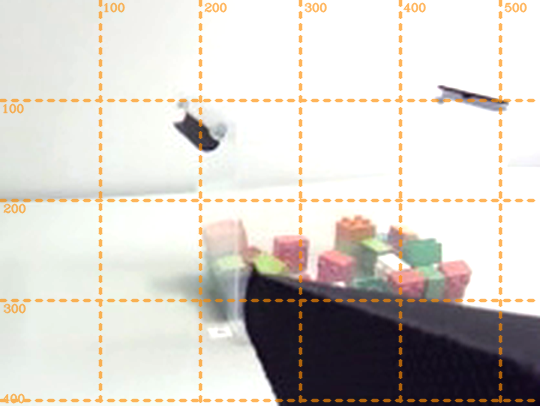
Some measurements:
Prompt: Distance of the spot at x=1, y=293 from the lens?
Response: It's about 49.1 centimeters away.

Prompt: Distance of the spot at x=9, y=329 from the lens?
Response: Roughly 43.5 centimeters from the viewpoint.

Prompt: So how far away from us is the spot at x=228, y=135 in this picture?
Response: 38.6 centimeters, roughly.

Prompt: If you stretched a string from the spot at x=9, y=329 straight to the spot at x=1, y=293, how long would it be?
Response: Around 6.9 centimeters, point to point.

